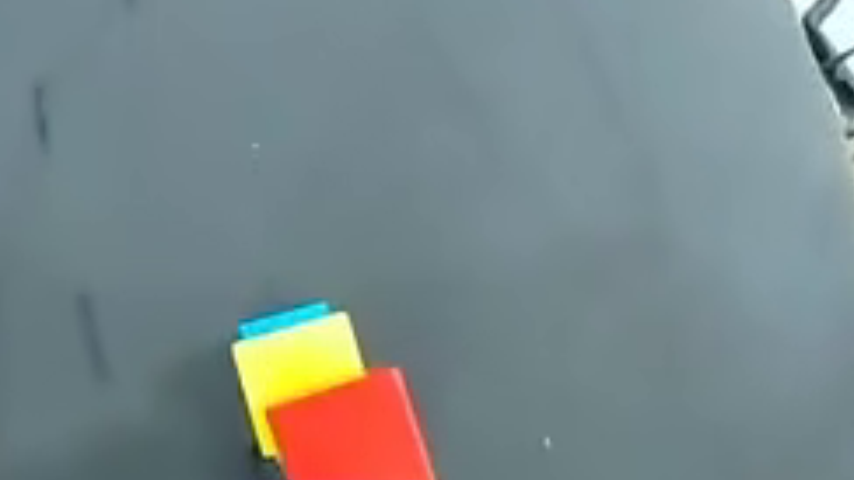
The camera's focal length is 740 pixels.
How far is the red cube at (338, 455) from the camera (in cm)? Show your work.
Physical span ~ 2.9 cm
Opposite edges: (288, 473), (417, 429)
Span in the image = sqrt((417 - 288)**2 + (473 - 429)**2) = 136 px
Distance from the camera = focal length * physical span / span in the image = 740 * 2.9 / 136 = 15.8 cm
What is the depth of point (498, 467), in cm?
27.5
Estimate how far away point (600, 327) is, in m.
0.29
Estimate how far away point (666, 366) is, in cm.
29.0
